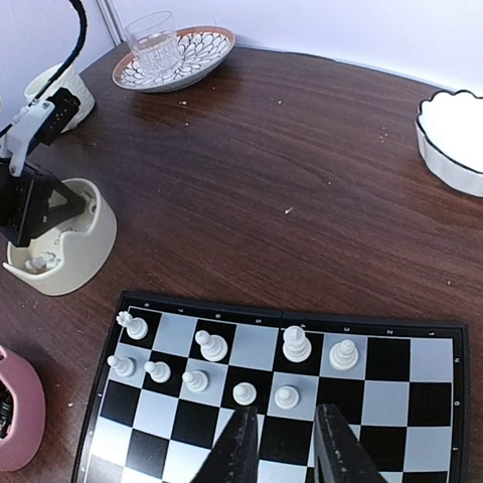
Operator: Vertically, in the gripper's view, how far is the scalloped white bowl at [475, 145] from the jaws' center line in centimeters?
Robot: 5 cm up
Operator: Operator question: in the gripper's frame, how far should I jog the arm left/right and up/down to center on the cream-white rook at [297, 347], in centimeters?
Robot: 1 cm to the right, then 7 cm down
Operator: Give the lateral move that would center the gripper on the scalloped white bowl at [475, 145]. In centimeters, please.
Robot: 22 cm to the right
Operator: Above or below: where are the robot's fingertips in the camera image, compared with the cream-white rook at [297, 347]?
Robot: Below
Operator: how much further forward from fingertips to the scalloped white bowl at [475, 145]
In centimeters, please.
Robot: Approximately 29 cm
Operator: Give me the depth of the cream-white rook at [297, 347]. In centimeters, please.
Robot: Approximately 22 cm
